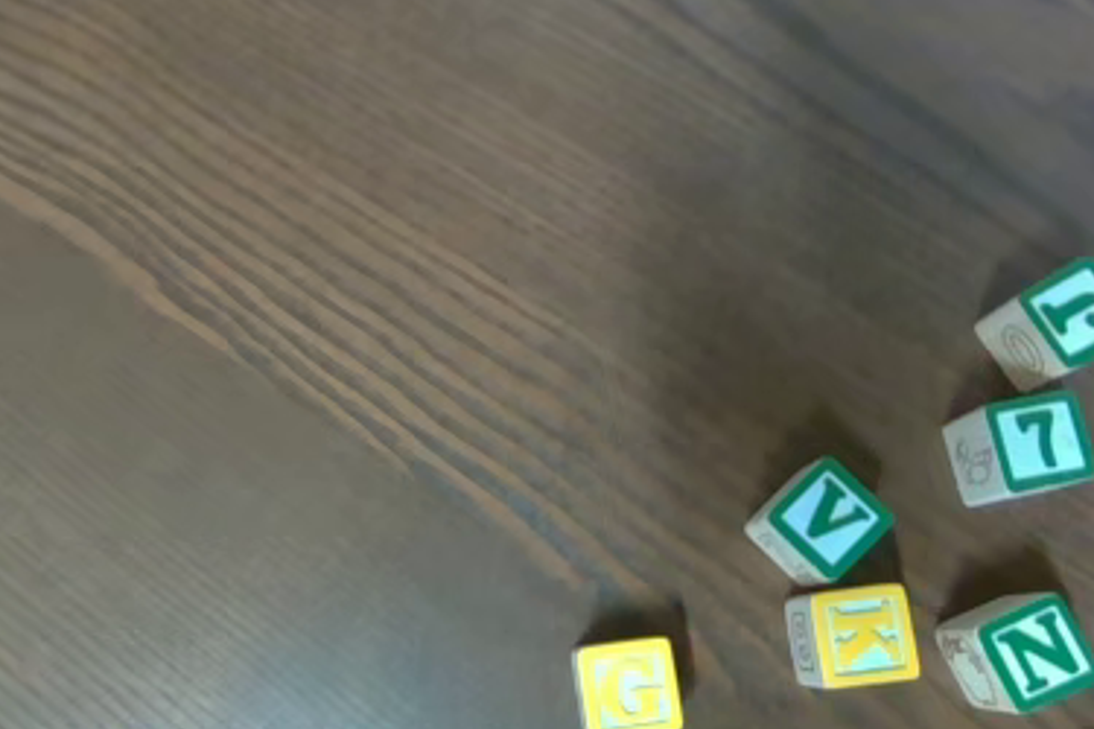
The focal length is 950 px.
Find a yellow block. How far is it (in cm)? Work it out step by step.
Pixel: (864, 648)
Edge pixels: (858, 587), (871, 682)
Size in the image = sqrt((871 - 858)^2 + (682 - 587)^2) = 96 px
Actual size ≈ 3.0 cm
Depth = focal length * actual size / size in the image = 950 * 3.0 / 96 = 29.7 cm
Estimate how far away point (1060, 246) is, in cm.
34.0
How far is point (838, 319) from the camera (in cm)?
34.3
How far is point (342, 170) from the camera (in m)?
0.369
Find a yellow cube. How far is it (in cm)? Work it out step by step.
Pixel: (625, 672)
Edge pixels: (578, 696), (677, 683)
Size in the image = sqrt((677 - 578)^2 + (696 - 683)^2) = 100 px
Actual size ≈ 3.1 cm
Depth = focal length * actual size / size in the image = 950 * 3.1 / 100 = 29.4 cm
